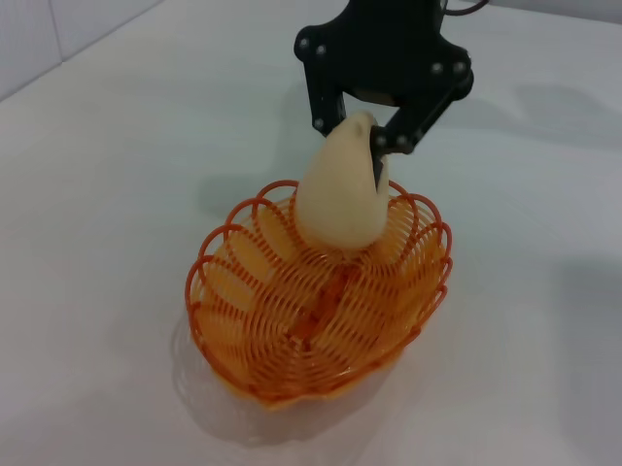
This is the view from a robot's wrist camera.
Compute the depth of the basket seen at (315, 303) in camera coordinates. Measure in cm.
35.0
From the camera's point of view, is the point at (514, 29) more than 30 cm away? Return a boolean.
true
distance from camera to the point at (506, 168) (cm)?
49.4
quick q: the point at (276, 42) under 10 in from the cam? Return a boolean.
false
